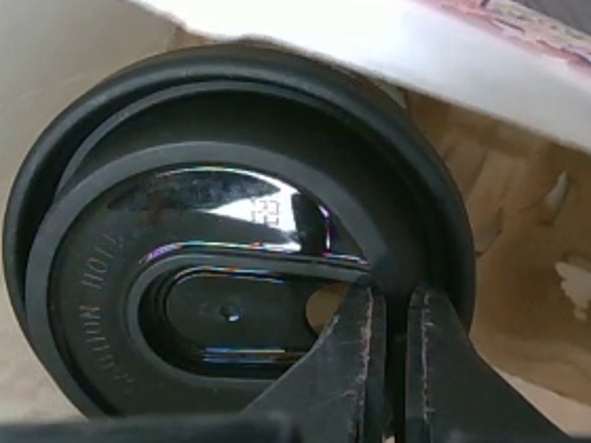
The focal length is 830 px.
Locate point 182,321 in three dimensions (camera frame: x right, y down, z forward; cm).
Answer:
(-1.9, 1.8, 15.0)

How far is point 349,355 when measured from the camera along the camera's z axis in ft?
0.344

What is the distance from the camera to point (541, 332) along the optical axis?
281 mm

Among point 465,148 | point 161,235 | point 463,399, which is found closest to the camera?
point 463,399

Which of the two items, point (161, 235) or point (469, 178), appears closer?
point (161, 235)

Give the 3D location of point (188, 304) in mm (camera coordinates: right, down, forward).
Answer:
(-18, 14, 148)

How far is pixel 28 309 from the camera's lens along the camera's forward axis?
0.491 ft

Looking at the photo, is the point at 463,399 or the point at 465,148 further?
the point at 465,148

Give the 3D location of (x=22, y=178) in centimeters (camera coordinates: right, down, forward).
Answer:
(-4.7, -0.8, 15.2)

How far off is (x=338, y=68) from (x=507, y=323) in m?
0.163

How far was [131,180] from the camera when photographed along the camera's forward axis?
0.454ft

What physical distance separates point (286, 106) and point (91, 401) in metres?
0.064

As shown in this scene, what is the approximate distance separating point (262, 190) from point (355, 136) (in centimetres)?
1.8

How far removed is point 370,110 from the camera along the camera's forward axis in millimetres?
138

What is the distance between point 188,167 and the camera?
136 mm

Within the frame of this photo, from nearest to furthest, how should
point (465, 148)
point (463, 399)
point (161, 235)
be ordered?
point (463, 399) → point (161, 235) → point (465, 148)

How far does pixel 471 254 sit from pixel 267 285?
37 mm

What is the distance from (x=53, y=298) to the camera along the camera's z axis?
0.149 meters

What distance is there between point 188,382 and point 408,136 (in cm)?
5.8

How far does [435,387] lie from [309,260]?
4.8cm

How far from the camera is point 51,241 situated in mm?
143

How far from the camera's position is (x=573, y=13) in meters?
0.276
